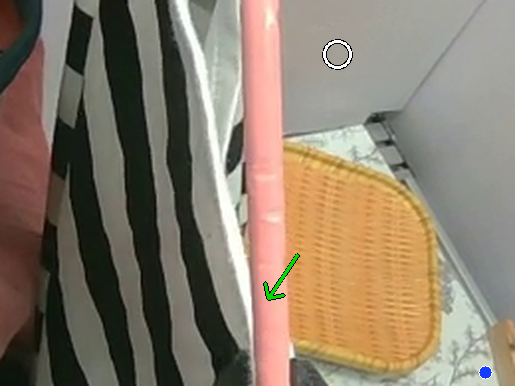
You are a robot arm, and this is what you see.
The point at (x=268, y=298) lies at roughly 0.115 m from the camera.
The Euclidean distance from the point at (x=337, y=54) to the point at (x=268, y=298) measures 0.588 m.
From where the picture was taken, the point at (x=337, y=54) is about 0.684 m away.
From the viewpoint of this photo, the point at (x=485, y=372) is 0.658 m away.
